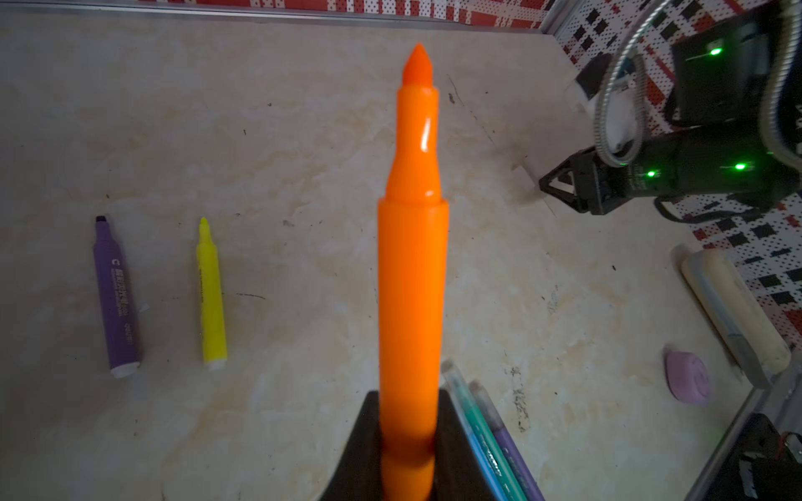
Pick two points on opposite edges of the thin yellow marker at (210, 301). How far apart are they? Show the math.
Real span ≈ 11.9 cm
Endpoints: (203, 217), (216, 363)
Apparent span = √((216 − 203)² + (363 − 217)²) = 147 px
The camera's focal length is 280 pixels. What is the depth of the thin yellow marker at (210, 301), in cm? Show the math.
Distance from the camera = focal length × real span ÷ apparent span = 280 × 11.9 ÷ 147 = 22.7 cm
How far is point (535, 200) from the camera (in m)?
0.41
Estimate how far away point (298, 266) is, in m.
0.27
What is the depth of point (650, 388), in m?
0.35
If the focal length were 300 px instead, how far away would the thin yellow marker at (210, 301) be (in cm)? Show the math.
Distance from the camera = focal length × real span ÷ apparent span = 300 × 11.9 ÷ 147 = 24.3 cm
